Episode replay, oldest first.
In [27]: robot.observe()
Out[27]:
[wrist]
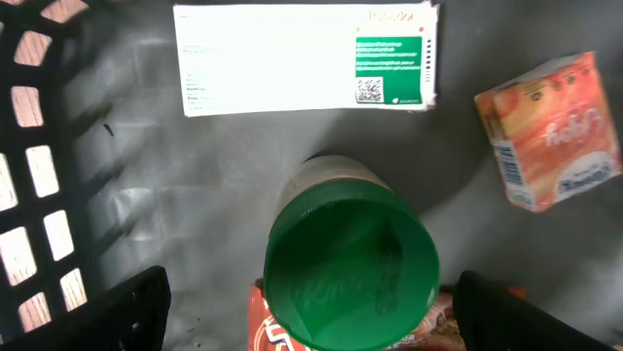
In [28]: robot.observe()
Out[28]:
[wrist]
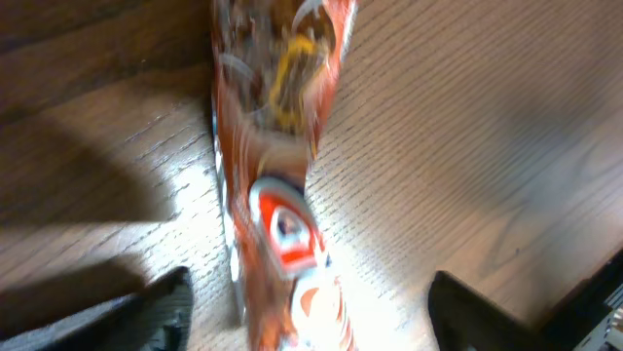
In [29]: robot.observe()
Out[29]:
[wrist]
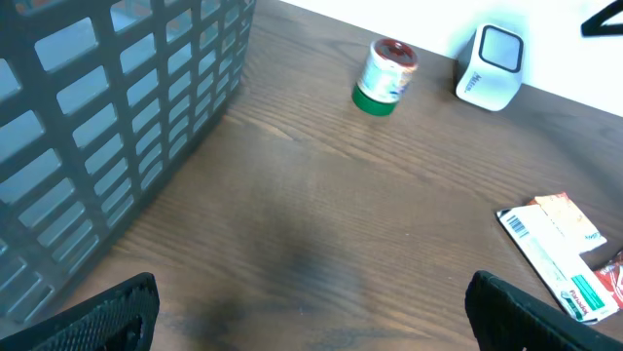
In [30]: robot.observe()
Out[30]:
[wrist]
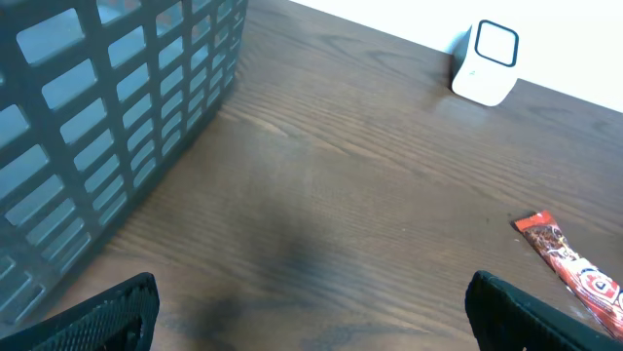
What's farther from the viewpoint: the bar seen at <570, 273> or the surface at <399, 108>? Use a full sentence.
As for the bar seen at <570, 273> and the surface at <399, 108>, the farther away is the surface at <399, 108>.
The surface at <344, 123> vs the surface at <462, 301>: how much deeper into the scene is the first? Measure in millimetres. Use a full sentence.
Along the depth axis, the surface at <344, 123> lies beyond the surface at <462, 301> by 108 millimetres.
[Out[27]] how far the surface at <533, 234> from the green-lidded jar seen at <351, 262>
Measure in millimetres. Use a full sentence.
A string stretched from the surface at <533, 234> to the green-lidded jar seen at <351, 262> would measure 169 millimetres.
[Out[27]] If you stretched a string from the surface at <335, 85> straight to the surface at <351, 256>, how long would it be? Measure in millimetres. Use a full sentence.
The vector from the surface at <335, 85> to the surface at <351, 256> has a length of 90 millimetres.
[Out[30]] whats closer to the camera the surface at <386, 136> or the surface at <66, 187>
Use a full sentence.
Comparing the surface at <386, 136> with the surface at <66, 187>, the nearer to the camera is the surface at <66, 187>.
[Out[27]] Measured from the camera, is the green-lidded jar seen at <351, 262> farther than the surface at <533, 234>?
no
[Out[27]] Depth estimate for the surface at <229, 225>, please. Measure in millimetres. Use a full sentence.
In camera coordinates, the surface at <229, 225> has a depth of 197 millimetres.
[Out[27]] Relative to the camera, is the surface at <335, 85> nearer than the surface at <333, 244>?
no
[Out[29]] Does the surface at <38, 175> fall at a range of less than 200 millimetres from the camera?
yes
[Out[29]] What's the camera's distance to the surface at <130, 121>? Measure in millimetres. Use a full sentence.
The distance from the camera to the surface at <130, 121> comes out to 183 millimetres.
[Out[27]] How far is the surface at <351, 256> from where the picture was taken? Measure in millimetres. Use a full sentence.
The surface at <351, 256> lies at roughly 99 millimetres from the camera.
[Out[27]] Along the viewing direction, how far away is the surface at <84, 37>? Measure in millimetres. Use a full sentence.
The z-distance from the camera to the surface at <84, 37> is 158 millimetres.
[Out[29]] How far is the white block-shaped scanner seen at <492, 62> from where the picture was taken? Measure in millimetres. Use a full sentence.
Measured from the camera, the white block-shaped scanner seen at <492, 62> is 472 millimetres away.
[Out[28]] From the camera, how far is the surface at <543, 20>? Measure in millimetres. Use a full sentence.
The surface at <543, 20> sits 155 millimetres from the camera.
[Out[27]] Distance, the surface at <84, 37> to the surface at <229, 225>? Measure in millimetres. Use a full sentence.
The distance separating the surface at <84, 37> and the surface at <229, 225> is roughly 125 millimetres.
